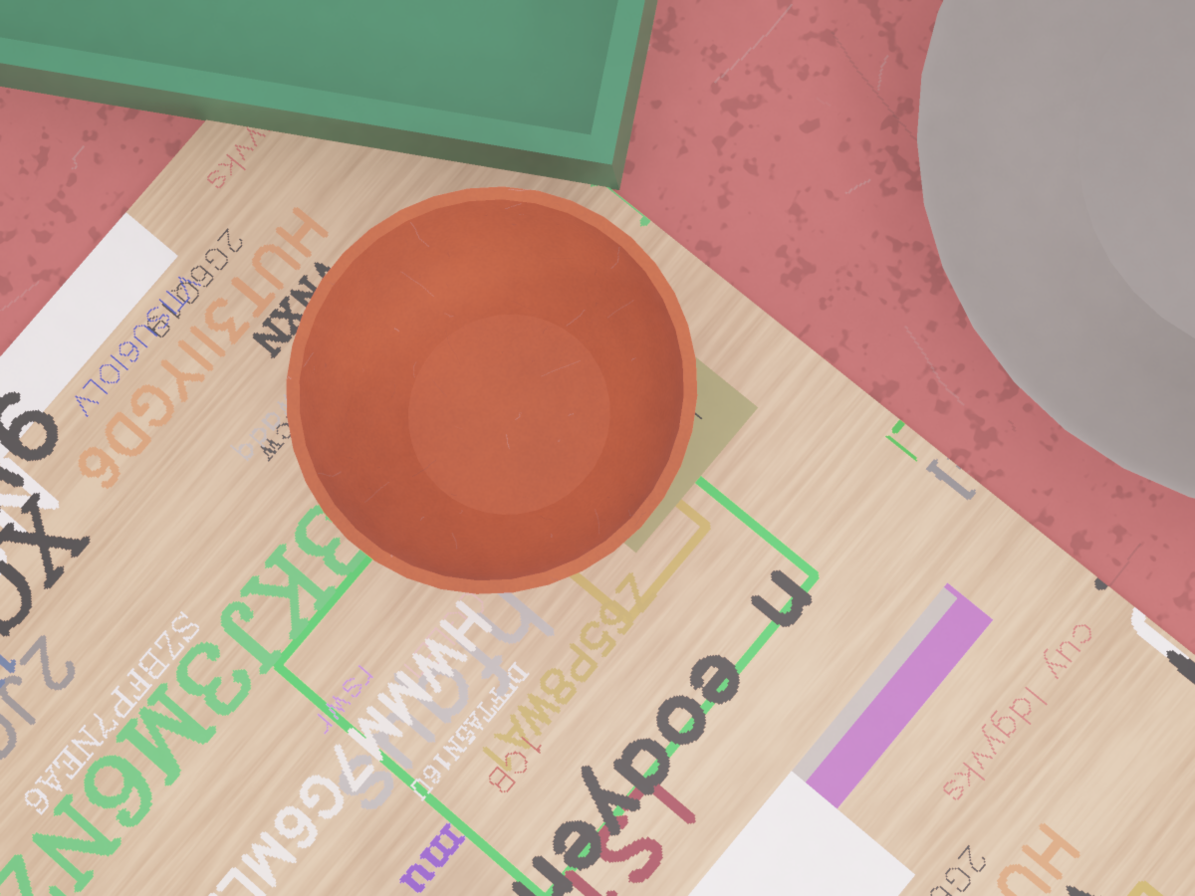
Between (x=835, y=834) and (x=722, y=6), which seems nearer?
(x=835, y=834)

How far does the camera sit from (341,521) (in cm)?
53.9

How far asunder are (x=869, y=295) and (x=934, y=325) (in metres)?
0.017

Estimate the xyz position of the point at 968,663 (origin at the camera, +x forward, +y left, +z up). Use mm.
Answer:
(558, -86, -50)

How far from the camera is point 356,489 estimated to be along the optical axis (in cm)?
55.6

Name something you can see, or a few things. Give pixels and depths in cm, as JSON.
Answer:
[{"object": "bowl", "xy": [491, 390], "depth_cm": 57.5}]

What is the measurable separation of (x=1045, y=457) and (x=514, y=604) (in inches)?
5.08

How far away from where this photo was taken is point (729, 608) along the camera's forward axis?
0.565 meters

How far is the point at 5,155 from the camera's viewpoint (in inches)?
23.67

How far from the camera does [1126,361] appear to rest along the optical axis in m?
0.556

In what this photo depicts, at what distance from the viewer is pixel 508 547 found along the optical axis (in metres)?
0.560

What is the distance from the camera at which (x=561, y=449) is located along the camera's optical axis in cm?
57.1

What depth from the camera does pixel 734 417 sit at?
0.573 meters

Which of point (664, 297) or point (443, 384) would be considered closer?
point (664, 297)

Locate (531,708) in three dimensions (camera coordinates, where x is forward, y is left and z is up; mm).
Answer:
(566, 15, -61)

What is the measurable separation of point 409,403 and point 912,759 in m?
0.144

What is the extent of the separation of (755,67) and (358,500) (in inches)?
5.65
